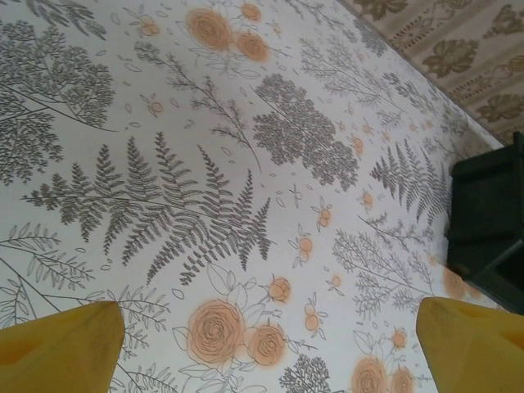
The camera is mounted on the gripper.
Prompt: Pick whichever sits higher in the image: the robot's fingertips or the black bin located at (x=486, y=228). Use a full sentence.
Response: In the image, the black bin located at (x=486, y=228) appears higher than the robot's fingertips.

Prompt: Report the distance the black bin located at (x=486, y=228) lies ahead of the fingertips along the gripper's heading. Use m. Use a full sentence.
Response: The approach depth from the fingertips to the black bin is about 0.217 metres.

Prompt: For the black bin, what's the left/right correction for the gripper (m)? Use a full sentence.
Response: The horizontal offset in the image from the tool tip to the black bin is 0.232 metres right.

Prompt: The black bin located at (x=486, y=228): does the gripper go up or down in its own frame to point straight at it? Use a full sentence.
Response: In the end effector's frame, the vertical direction toward the black bin located at (x=486, y=228) is down.

